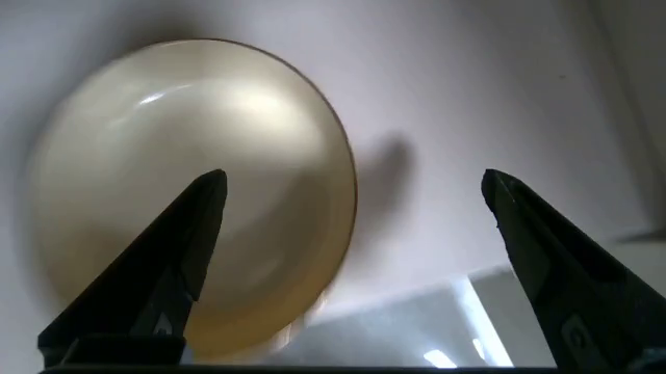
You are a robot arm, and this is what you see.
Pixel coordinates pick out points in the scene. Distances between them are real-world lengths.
A straight line from pixel <640, 99> to pixel <125, 170> would be 11.2 inches long.
From where the picture was taken, pixel <640, 99> is about 7.3 inches away.
Straight-line distance, pixel <284, 137> to pixel <607, 41>: 7.6 inches.
The direct distance between pixel <447, 226> and pixel <493, 242> works out to 1.1 inches.
The distance from the camera to pixel <125, 170> is 6.9 inches.
The range from the camera to pixel <493, 242> is 7.3 inches.
